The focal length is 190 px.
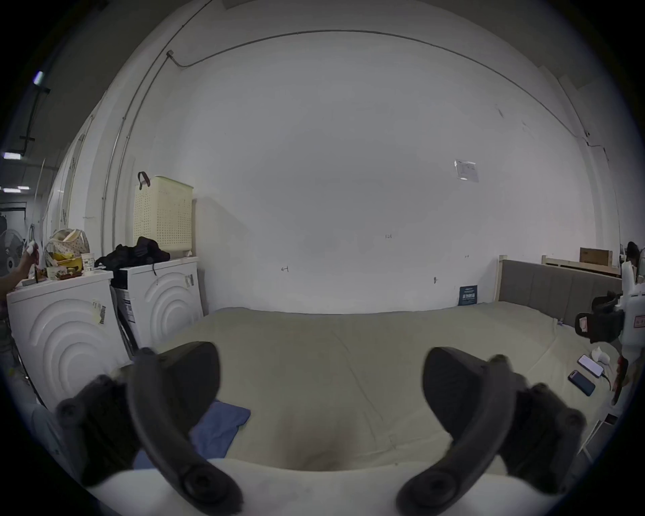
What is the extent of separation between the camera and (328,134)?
1.111 metres

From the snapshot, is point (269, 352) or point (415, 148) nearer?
point (269, 352)

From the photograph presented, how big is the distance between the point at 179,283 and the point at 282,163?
993mm

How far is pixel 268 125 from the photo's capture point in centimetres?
113.7

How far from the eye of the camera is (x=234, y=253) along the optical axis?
48.04 inches

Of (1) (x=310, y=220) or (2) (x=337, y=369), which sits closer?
(2) (x=337, y=369)

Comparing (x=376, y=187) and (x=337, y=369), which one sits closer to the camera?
(x=337, y=369)

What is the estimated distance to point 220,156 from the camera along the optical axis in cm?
117.7

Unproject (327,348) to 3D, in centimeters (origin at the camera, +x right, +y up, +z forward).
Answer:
(1.7, -35.9, 71.3)

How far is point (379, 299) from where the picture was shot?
3.817ft

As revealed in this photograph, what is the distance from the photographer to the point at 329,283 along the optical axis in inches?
46.51

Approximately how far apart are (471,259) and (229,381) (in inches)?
60.70

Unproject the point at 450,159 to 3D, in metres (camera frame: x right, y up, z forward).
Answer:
(0.917, 0.715, 1.050)

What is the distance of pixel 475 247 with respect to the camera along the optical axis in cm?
108.9

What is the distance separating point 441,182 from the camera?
1075 millimetres

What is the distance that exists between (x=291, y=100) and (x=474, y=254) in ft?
5.819

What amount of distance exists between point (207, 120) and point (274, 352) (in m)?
1.848

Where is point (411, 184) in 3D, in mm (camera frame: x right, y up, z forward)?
(574, 480, 1096)

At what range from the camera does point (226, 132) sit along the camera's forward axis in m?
1.165

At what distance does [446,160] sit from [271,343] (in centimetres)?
156.3

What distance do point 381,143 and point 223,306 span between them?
5.248 ft
